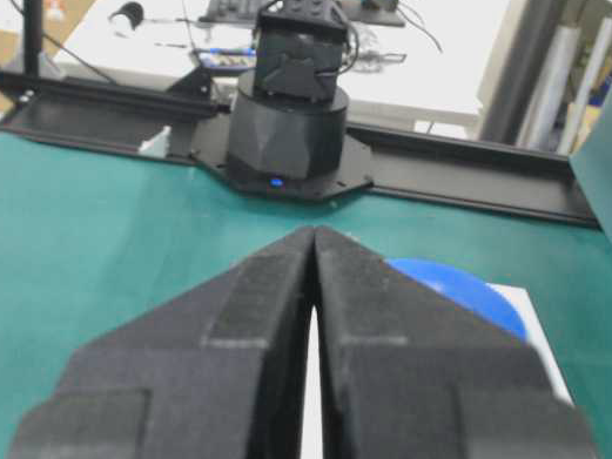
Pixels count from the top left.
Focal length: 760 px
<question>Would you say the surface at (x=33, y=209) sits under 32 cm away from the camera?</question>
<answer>No</answer>
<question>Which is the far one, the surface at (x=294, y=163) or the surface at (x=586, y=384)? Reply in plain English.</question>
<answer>The surface at (x=294, y=163) is the more distant one.</answer>
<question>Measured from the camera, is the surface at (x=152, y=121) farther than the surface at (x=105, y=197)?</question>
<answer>Yes</answer>
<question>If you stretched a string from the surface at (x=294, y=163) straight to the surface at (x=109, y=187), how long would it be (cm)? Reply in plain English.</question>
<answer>~16.6 cm</answer>
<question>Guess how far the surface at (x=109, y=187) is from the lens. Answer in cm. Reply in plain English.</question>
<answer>The surface at (x=109, y=187) sits about 68.5 cm away.</answer>
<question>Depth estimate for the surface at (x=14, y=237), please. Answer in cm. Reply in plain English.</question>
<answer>About 59.9 cm from the camera.</answer>
